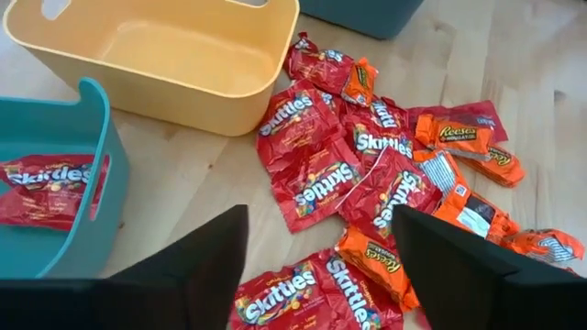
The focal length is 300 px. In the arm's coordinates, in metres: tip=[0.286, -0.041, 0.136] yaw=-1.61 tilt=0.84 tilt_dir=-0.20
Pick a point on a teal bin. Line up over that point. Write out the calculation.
Teal bin: pixel (48, 127)
Where the gripper would land: (280, 273)
Offset right in the picture ≈ -0.193 m
Offset up in the picture ≈ 0.106 m
Picture right, in the arm's axes = (cos(yaw), sin(yaw)) = (cos(-1.61), sin(-1.61)) = (-0.039, -0.999)
Picture up, in the arm's axes = (-sin(yaw), cos(yaw)) = (0.999, -0.039)
Move = offset right · picture right + offset up · picture up = -0.193 · (-0.039, -0.999) + 0.106 · (0.999, -0.039) = (0.113, 0.189) m
New position = tip + move = (0.286, -0.041) + (0.113, 0.189) = (0.399, 0.148) m
Distance to move = √(0.113² + 0.189²) = 0.220 m
Lined up already (within 0.02 m)? 0.220 ≥ 0.02, so no
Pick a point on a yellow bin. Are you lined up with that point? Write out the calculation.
Yellow bin: pixel (182, 56)
Where the gripper would land: (280, 273)
Offset right in the picture ≈ -0.111 m
Offset up in the picture ≈ 0.219 m
Picture right, in the arm's axes = (cos(yaw), sin(yaw)) = (cos(-1.61), sin(-1.61)) = (-0.039, -0.999)
Picture up, in the arm's axes = (-sin(yaw), cos(yaw)) = (0.999, -0.039)
Move = offset right · picture right + offset up · picture up = -0.111 · (-0.039, -0.999) + 0.219 · (0.999, -0.039) = (0.223, 0.102) m
New position = tip + move = (0.286, -0.041) + (0.223, 0.102) = (0.509, 0.061) m
Distance to move = √(0.223² + 0.102²) = 0.245 m
Lined up (within 0.02 m)? 0.245 ≥ 0.02, so no
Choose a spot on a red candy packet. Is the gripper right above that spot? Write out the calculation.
Red candy packet: pixel (46, 178)
Where the gripper would land: (280, 273)
Offset right in the picture ≈ -0.183 m
Offset up in the picture ≈ 0.064 m
Picture right, in the arm's axes = (cos(yaw), sin(yaw)) = (cos(-1.61), sin(-1.61)) = (-0.039, -0.999)
Picture up, in the arm's axes = (-sin(yaw), cos(yaw)) = (0.999, -0.039)
Move = offset right · picture right + offset up · picture up = -0.183 · (-0.039, -0.999) + 0.064 · (0.999, -0.039) = (0.071, 0.180) m
New position = tip + move = (0.286, -0.041) + (0.071, 0.180) = (0.357, 0.139) m
Distance to move = √(0.071² + 0.180²) = 0.193 m
Lined up (within 0.02 m)? 0.193 ≥ 0.02, so no
